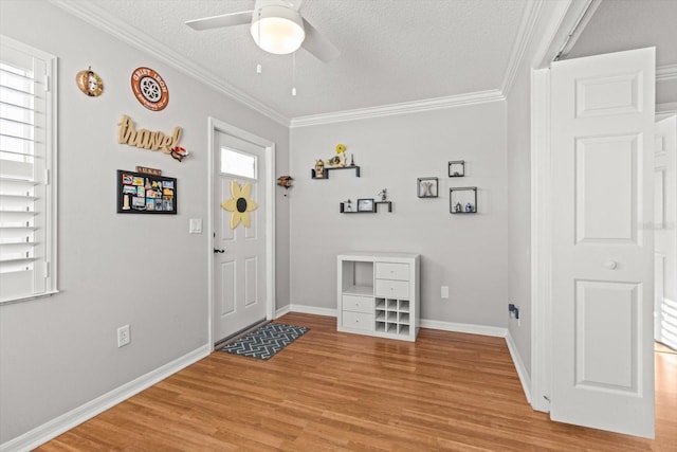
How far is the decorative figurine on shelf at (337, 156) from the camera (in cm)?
393.6
